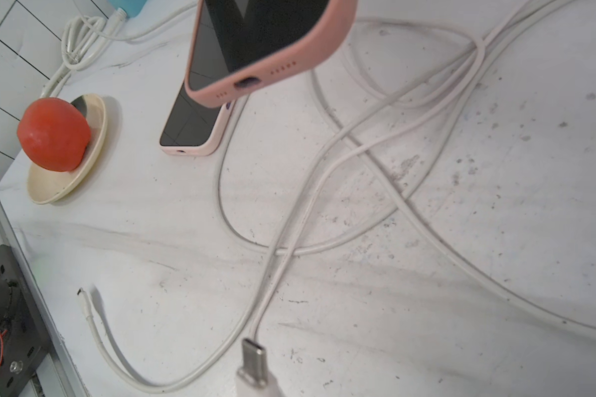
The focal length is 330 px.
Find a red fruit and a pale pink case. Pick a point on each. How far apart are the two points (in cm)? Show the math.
Red fruit: pixel (54, 135), depth ≈ 38.4 cm
Pale pink case: pixel (317, 45), depth ≈ 8.9 cm
Difference in the image plane ≈ 25.9 cm
Depth difference = 38.4 - 8.9 = 29.5 cm
Total distance = √(difference in the image plane² + depth difference²) = √(25.9² + 29.5²) = 39.3 cm
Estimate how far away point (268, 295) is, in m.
0.230
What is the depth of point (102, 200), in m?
0.372
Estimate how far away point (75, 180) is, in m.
0.390
